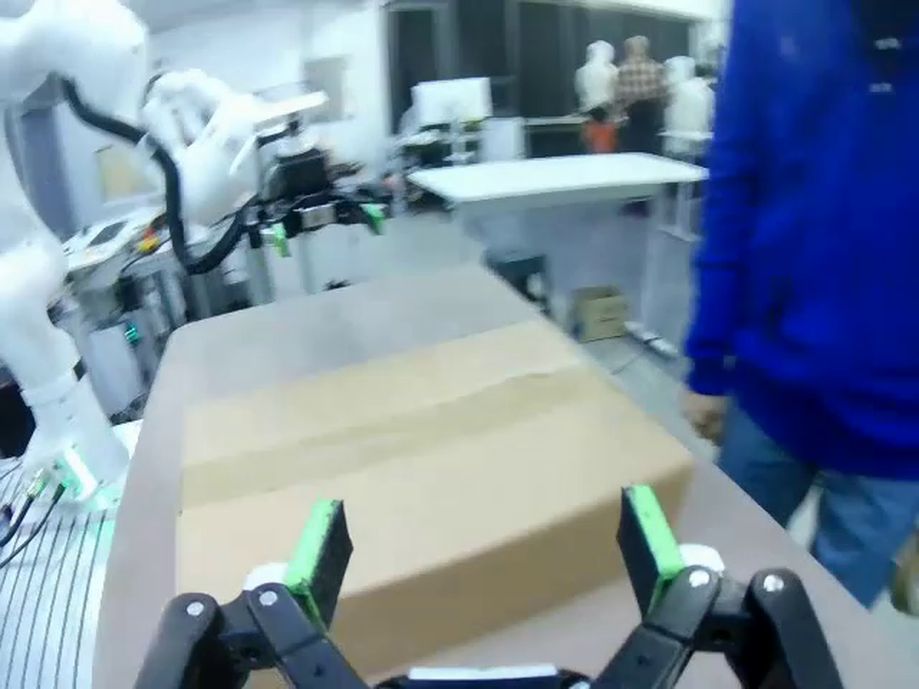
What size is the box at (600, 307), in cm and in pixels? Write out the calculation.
Real size ≈ 25.4 cm
Edge pixels: (600, 286), (600, 339)
Apparent size = 339 - 286 = 53 px
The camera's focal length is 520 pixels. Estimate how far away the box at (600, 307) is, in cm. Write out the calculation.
Distance from the camera = focal length * real size / apparent size = 520 * 25.4 / 53 = 249.2 cm
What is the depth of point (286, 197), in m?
0.533
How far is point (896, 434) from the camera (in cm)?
40.2
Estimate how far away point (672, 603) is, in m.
0.088
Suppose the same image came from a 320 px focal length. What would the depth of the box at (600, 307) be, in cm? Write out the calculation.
Distance from the camera = focal length * real size / apparent size = 320 * 25.4 / 53 = 153.4 cm
